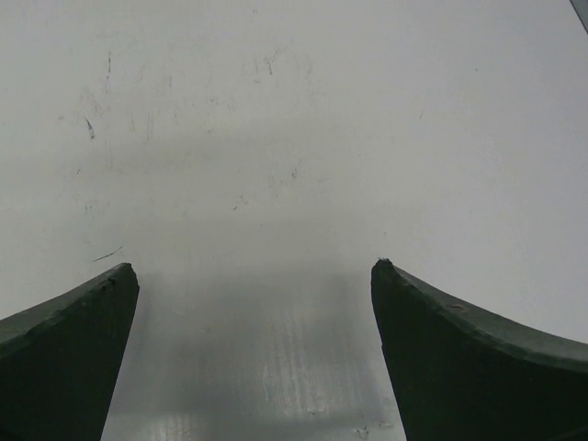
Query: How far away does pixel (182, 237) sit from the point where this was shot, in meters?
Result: 0.169 meters, roughly.
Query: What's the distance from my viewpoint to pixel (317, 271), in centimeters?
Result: I'd estimate 17.1 centimeters.
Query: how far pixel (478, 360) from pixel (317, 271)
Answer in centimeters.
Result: Somewhere around 9.4 centimeters.
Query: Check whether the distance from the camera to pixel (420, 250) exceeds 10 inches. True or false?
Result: False
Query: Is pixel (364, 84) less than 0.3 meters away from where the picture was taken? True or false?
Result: True
